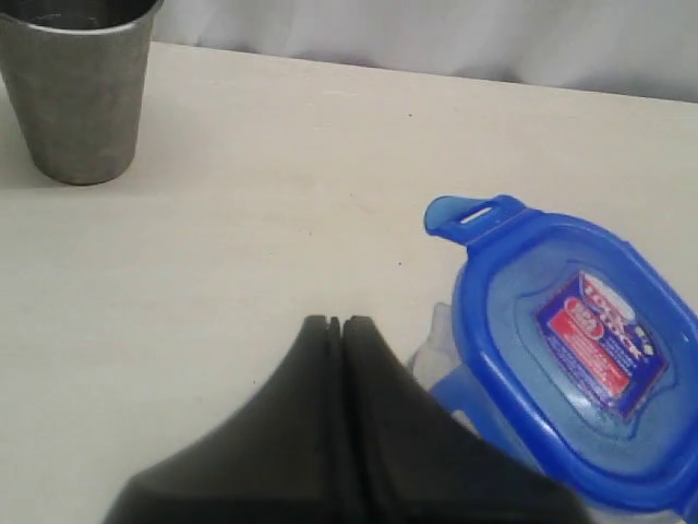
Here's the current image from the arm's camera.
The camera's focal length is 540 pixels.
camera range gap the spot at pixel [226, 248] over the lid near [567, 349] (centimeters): 19.4
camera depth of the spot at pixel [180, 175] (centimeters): 36.4
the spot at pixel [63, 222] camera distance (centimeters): 32.1
